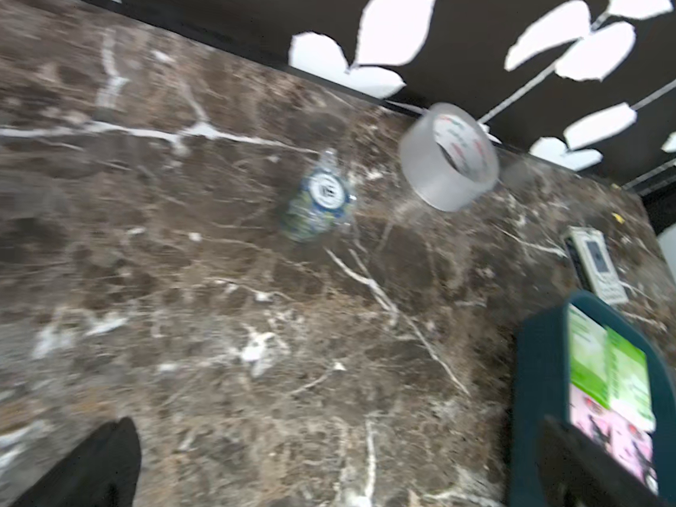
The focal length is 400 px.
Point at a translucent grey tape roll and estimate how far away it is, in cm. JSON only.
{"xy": [439, 153], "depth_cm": 38.6}
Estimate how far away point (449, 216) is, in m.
0.426
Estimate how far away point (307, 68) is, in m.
0.432
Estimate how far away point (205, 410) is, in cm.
23.7
